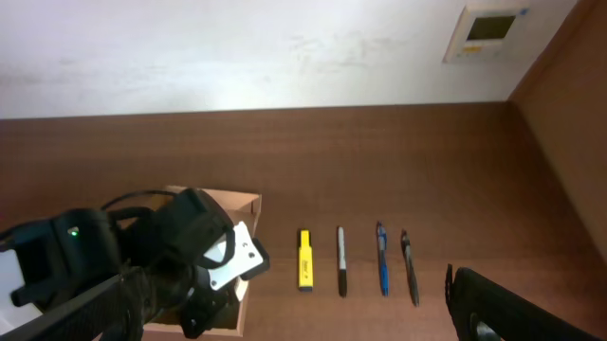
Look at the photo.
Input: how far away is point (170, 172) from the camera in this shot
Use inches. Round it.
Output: 29 inches
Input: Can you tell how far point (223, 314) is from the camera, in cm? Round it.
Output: 36 centimetres
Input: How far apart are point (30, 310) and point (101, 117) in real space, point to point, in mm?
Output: 765 millimetres
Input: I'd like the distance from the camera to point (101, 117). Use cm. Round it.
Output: 84 centimetres
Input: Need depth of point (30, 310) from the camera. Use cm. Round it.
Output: 21 centimetres
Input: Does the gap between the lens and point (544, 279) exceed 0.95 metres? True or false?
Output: False
